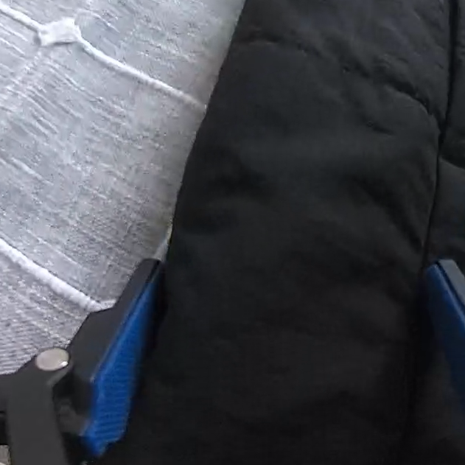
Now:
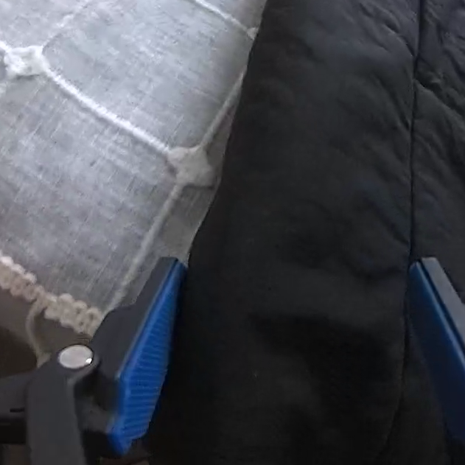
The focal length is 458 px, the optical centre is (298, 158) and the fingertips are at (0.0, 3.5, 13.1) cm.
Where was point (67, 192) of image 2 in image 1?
out of view
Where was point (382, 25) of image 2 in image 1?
[386, 89]
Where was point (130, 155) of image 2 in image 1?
[49, 313]
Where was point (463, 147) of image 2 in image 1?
out of view
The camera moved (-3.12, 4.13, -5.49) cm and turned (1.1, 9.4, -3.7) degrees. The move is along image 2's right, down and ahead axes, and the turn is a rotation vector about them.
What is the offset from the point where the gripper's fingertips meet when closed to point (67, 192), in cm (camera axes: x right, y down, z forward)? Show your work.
In image 1: out of view, so can't triangulate
Depth by eye ≈ 13.7 cm
Right of the camera ≈ -7.6 cm
Down from the camera ≈ 1.1 cm
Offset = (right, down, depth) - fingertips = (-7.6, 1.1, 13.7) - (0.0, 3.5, 13.1) = (-7.6, -2.4, 0.6) cm
Between the fingers? no
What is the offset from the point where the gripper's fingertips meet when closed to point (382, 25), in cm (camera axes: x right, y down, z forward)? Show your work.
In image 1: (386, 89)
Lens distortion: small
Without the rotation = (386, 89) rotated by (-1.1, -9.4, 3.7) degrees = (314, 102)
Shift in y = 102 - 25 = 77 px
Pixels from centre = 102 - 158 = -56 px
Depth = (focal length * move down - pixels from centre * move ahead) / shift = (458 * 4.13 - (-56) * (-5.49)) / 77 = (1891.54 - 307.44) / 77 = 1584.1 / 77 = 20.6 cm
Right of the camera ≈ 3.9 cm
Down from the camera ≈ -6.2 cm
Offset = (right, down, depth) - fingertips = (3.9, -6.2, 20.6) - (0.0, 3.5, 13.1) = (3.9, -9.7, 7.5) cm
Between the fingers? no
